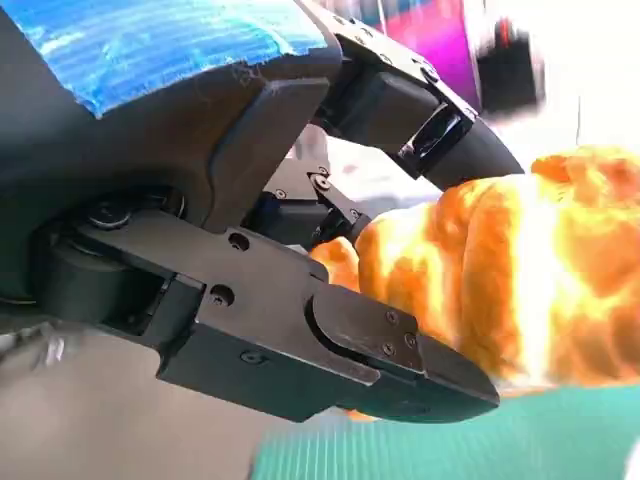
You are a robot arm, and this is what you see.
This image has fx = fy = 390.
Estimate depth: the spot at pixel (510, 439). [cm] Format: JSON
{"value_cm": 37.2}

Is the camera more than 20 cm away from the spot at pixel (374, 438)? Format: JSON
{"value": true}

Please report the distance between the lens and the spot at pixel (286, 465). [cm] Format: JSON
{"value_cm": 41.3}

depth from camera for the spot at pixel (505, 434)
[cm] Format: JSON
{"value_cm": 37.8}

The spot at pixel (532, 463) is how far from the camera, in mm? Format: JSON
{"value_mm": 342}

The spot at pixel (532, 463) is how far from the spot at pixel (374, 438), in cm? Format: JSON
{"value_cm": 15.0}

